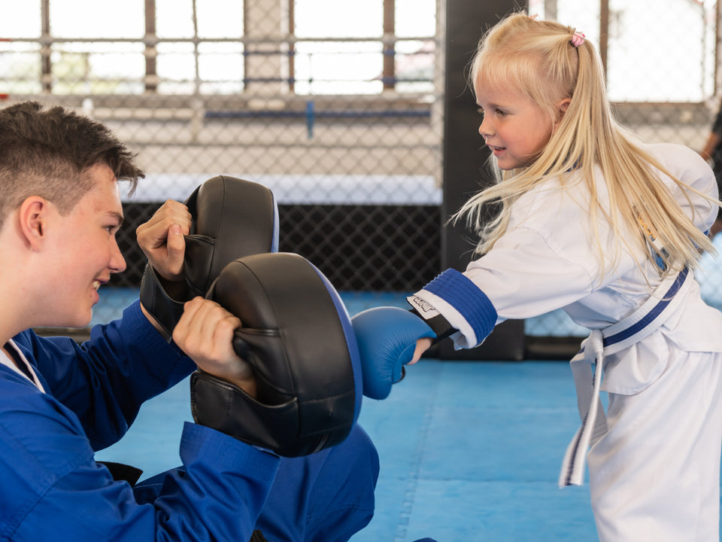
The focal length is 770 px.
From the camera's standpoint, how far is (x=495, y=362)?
2.96 metres

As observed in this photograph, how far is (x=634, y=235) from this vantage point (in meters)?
1.16

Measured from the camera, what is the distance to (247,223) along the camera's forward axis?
1101mm

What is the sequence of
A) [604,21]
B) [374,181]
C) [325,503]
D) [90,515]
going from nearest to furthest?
1. [90,515]
2. [325,503]
3. [374,181]
4. [604,21]

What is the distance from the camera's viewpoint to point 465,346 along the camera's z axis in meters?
1.09

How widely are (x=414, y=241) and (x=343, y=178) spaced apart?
1.78m

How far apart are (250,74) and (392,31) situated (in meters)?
1.29

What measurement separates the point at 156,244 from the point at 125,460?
1074mm

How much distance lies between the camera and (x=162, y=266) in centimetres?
113

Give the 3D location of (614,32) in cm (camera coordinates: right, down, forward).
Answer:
(217, -204, 663)

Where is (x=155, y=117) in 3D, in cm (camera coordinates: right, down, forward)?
(-173, -129, 651)

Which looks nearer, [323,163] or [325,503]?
[325,503]

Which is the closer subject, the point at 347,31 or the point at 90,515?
the point at 90,515

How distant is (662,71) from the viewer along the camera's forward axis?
7030 mm

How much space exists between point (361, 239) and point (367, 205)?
0.60 feet

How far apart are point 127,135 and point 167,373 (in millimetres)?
5757

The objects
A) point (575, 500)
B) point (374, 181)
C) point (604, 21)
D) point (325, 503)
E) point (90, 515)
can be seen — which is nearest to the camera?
point (90, 515)

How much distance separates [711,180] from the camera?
1378 millimetres

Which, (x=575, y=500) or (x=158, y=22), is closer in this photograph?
(x=575, y=500)

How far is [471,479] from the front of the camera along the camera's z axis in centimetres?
190

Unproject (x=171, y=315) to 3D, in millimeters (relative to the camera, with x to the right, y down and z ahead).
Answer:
(-269, 62, 1098)

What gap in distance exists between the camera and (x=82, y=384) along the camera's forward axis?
1126 millimetres

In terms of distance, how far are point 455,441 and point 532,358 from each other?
36.1 inches
